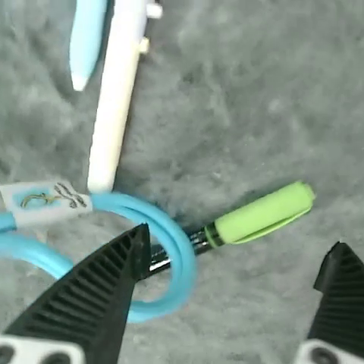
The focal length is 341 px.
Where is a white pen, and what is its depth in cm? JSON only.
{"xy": [117, 99], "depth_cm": 13.7}
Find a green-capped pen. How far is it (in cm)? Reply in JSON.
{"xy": [261, 216], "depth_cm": 14.4}
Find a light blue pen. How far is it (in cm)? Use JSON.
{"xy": [88, 39], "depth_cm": 13.2}
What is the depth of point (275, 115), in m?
0.137
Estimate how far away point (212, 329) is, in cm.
17.4
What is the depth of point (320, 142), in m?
0.139
